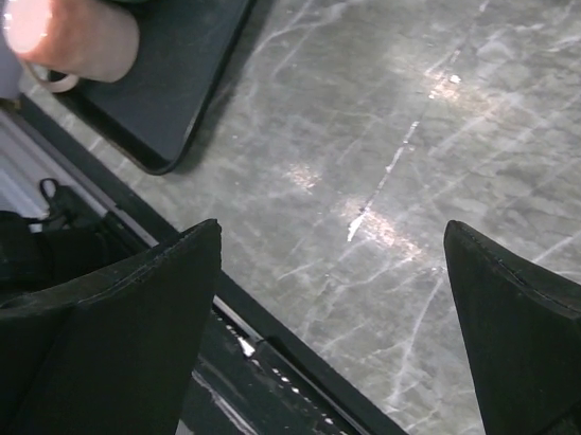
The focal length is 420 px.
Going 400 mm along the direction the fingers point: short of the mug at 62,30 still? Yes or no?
No.
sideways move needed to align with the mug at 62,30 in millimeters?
263 mm left, roughly.
